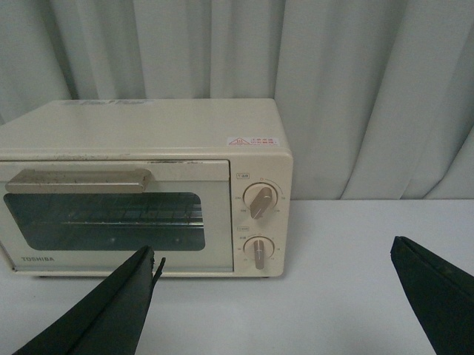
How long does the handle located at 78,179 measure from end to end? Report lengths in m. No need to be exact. Roughly 0.13 m at its longest.
